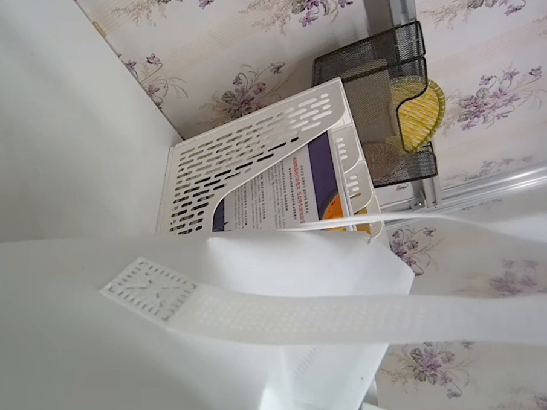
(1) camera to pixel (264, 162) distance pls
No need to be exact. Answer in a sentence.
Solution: Looking through the camera, pixel (264, 162) is about 55 cm away.
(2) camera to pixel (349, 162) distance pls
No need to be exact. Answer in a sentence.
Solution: Looking through the camera, pixel (349, 162) is about 60 cm away.
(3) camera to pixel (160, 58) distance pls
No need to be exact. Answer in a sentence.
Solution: Looking through the camera, pixel (160, 58) is about 63 cm away.
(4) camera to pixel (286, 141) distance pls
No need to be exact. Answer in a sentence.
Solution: Looking through the camera, pixel (286, 141) is about 55 cm away.
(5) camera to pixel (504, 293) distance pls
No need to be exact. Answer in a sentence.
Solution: Looking through the camera, pixel (504, 293) is about 89 cm away.
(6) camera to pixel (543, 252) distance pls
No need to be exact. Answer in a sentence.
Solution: Looking through the camera, pixel (543, 252) is about 90 cm away.
